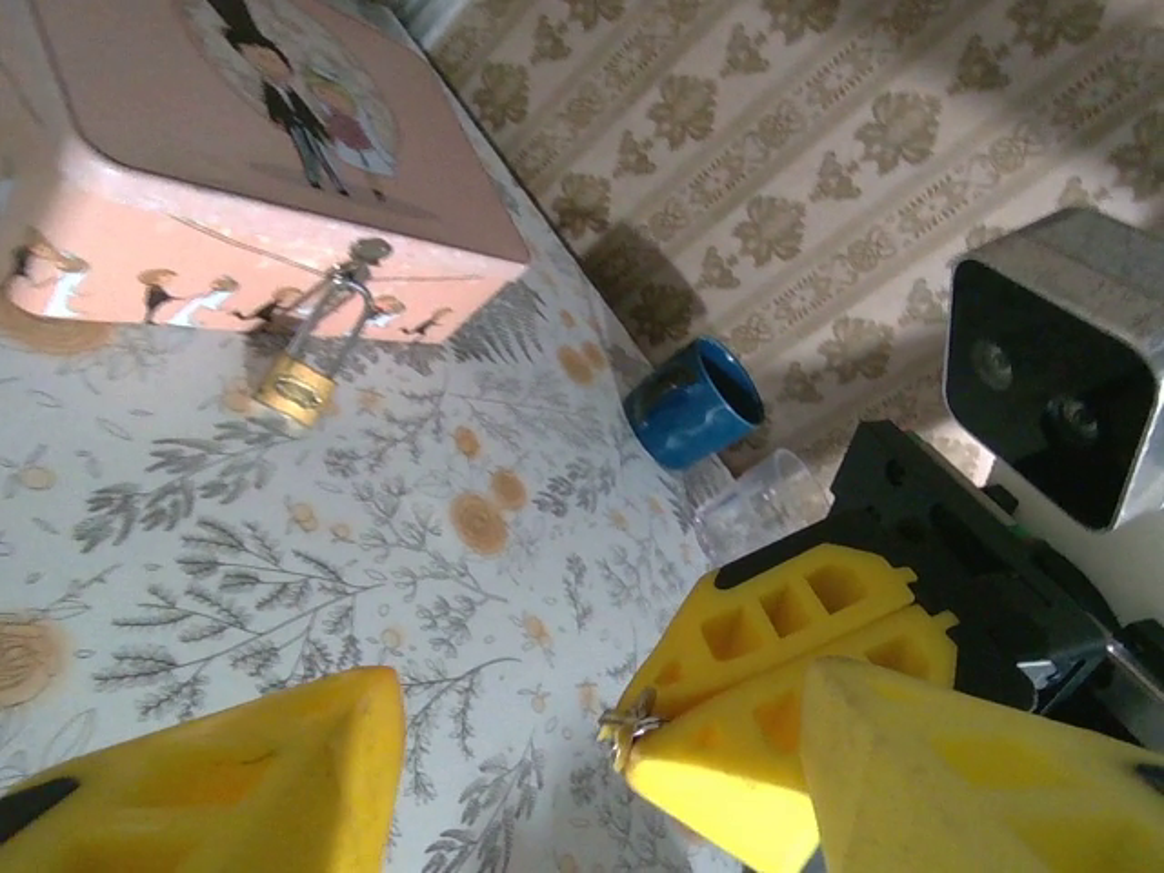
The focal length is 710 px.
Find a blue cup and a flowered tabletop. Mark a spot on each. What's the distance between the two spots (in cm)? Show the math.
Blue cup: at (692, 406), depth ≈ 55.8 cm
Flowered tabletop: at (366, 602), depth ≈ 32.0 cm
Offset in the image plane ≈ 20.7 cm
Depth offset = 55.8 − 32.0 = 23.8 cm
Total distance = √(offset in the image plane² + depth offset²) = √(20.7² + 23.8²) = 31.5 cm
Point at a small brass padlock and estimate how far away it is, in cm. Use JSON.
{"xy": [295, 386], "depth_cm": 33.0}
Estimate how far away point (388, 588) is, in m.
0.332
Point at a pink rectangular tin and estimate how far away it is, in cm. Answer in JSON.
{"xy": [239, 164], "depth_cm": 27.8}
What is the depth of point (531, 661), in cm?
37.6
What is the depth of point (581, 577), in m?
0.444
